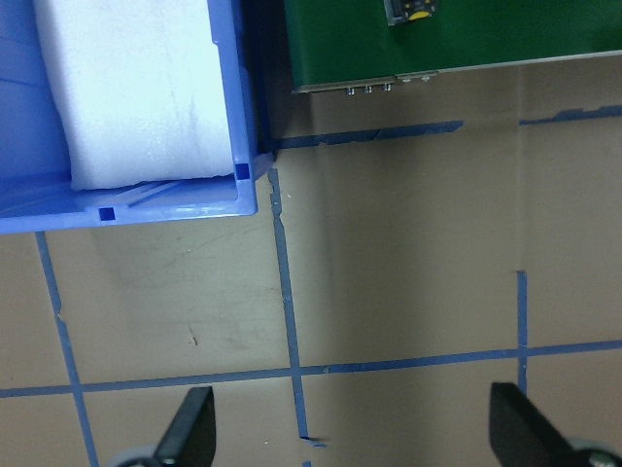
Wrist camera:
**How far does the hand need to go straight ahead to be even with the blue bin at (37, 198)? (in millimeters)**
Approx. 213 millimeters.

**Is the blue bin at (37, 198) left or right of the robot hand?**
Left, judging by the image.

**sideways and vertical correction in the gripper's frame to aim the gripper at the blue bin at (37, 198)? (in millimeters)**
Go 239 millimeters to the left and 63 millimeters up.

